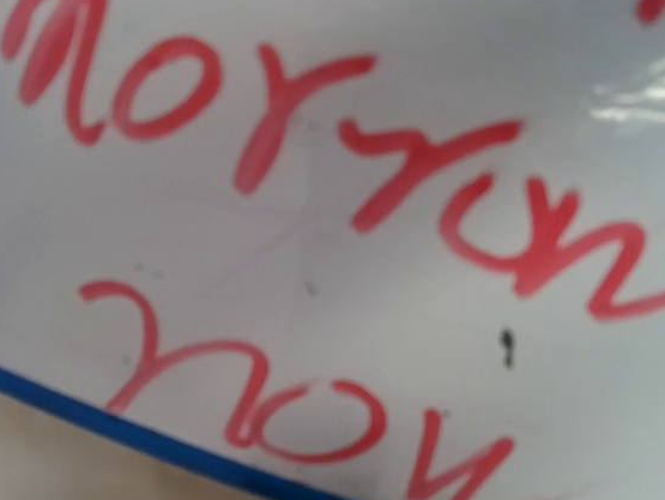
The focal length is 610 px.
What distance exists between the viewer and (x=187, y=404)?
0.091 metres

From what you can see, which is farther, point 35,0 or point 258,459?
point 258,459

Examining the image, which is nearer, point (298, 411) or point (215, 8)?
point (215, 8)

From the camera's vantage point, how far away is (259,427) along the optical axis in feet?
0.295

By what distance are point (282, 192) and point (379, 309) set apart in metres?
0.019

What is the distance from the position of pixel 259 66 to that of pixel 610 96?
38 millimetres

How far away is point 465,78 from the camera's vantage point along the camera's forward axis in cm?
6.3

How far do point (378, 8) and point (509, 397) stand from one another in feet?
0.170

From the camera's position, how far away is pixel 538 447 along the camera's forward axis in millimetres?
82

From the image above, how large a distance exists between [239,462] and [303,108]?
5.7 cm

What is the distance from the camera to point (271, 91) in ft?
0.221

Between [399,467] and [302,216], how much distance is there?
41 mm

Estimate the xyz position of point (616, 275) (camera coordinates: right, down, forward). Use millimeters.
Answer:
(34, 3, 69)

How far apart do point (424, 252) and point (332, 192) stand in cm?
1.3

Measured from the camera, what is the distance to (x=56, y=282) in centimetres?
8.6

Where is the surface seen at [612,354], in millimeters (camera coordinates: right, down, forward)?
(36, 13, 73)

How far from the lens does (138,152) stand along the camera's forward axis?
0.074 metres

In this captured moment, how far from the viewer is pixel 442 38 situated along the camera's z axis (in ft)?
0.201

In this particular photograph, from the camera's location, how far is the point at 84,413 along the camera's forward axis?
96 millimetres

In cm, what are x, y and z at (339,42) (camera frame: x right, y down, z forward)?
(0.1, -2.2, 6.4)

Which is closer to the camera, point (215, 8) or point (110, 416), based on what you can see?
point (215, 8)
